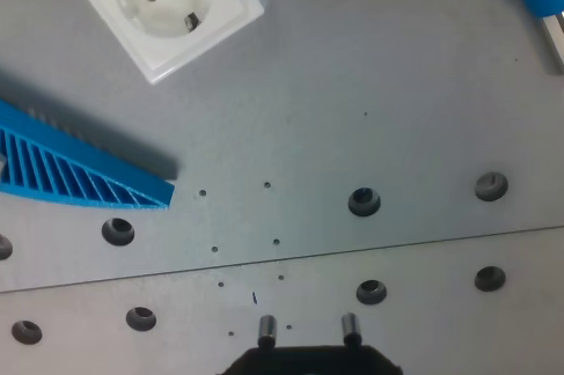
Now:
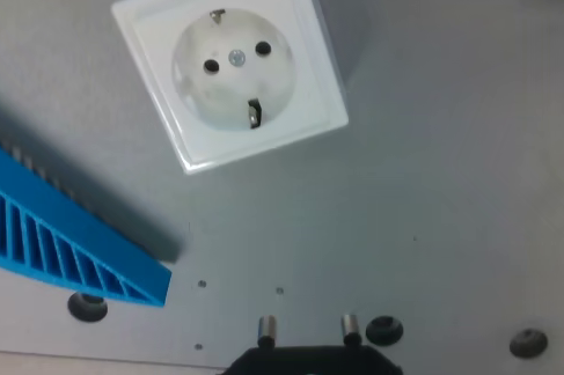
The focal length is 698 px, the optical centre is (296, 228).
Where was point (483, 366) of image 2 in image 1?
[458, 216]
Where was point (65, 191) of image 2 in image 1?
[75, 136]
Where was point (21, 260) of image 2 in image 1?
[50, 190]
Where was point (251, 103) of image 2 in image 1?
[189, 16]
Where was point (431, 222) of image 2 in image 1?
[375, 96]
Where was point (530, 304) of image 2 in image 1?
[482, 150]
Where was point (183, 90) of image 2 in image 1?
[129, 14]
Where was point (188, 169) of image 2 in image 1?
[152, 81]
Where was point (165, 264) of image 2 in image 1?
[169, 181]
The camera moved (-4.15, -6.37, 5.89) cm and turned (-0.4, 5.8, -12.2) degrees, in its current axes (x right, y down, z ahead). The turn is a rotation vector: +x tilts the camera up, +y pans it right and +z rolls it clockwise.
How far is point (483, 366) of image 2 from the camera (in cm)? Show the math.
Match in image 1: (458, 216)
Lens distortion: small
Corrected for the turn = (458, 216) rotated by (0.4, -5.8, 12.2) degrees = (385, 238)
Disparity in y = 238 - 366 = -128 px
Pixels from centre = 238 - 228 = 10 px
Depth = (focal length * move down - pixels from centre * move ahead) / disparity = (698 * (-6.37) - 10 * 5.89) / (-128) = (-4446.26 - 58.9) / (-128) = -4505.16 / (-128) = 35.2 cm
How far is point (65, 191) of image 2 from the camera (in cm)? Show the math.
Match in image 1: (75, 136)
Lens distortion: small
Corrected for the turn = (75, 136) rotated by (0.4, -5.8, 12.2) degrees = (21, 74)
Disparity in y = 74 - 191 = -117 px
Pixels from centre = 74 - 228 = -154 px
Depth = (focal length * move down - pixels from centre * move ahead) / disparity = (698 * (-6.37) - (-154) * 5.89) / (-117) = (-4446.26 - (-907.06)) / (-117) = -3539.2 / (-117) = 30.2 cm
